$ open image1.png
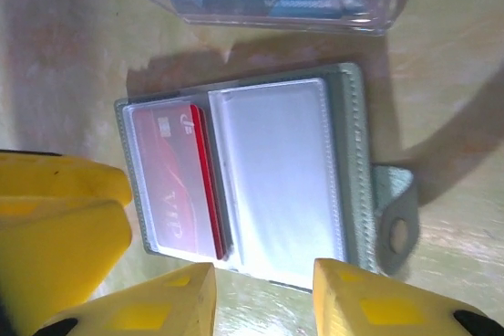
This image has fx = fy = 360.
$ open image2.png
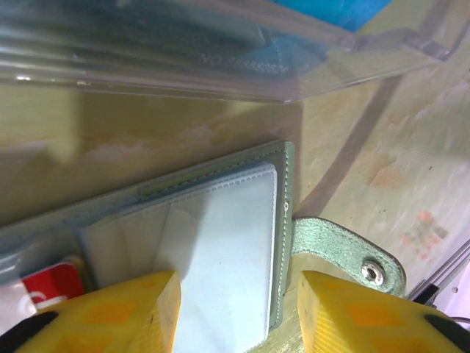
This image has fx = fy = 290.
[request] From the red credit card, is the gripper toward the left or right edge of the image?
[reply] right
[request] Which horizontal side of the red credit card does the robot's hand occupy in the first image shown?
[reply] right
